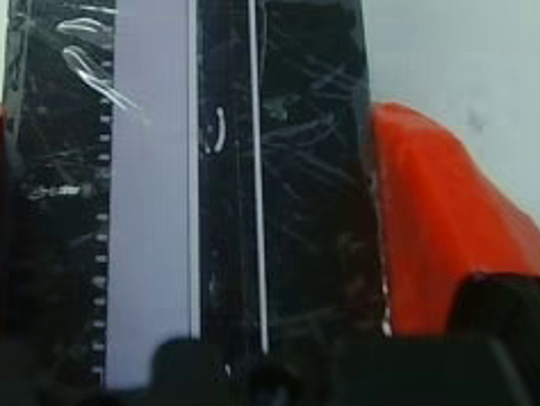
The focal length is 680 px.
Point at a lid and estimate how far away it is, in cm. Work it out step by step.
Position in the image: (183, 23)
Edge pixels: (2, 102), (366, 92)
Span in pixels = √((366 - 2)² + (102 - 92)²) = 364 px
Real span ≈ 5.9 cm
Distance from the camera = focal length × real span / span in pixels = 680 × 5.9 / 364 = 11.0 cm
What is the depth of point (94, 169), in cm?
10.7
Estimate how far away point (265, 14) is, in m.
0.113
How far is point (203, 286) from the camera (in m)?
0.100
